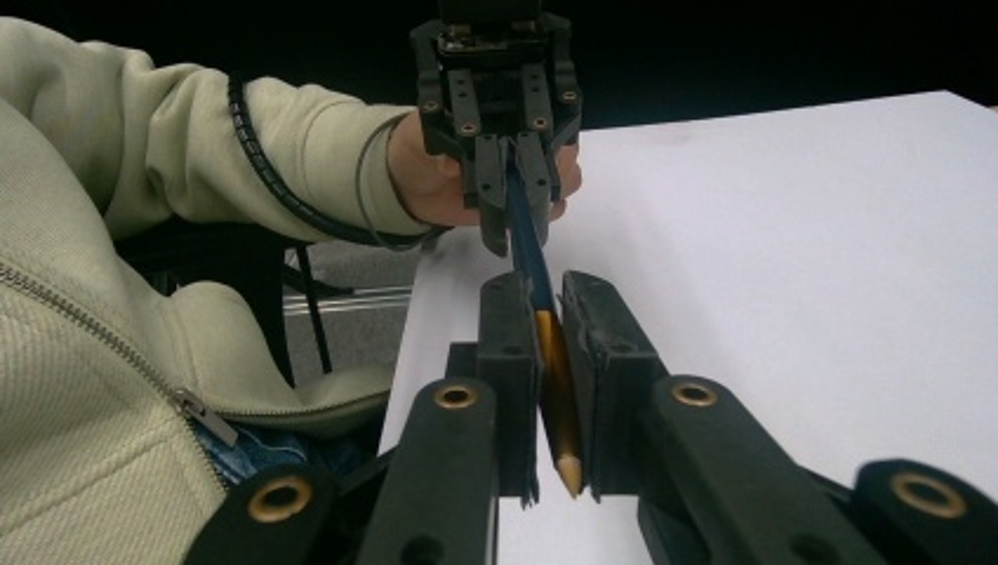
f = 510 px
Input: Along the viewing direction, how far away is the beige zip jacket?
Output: 6.9 inches
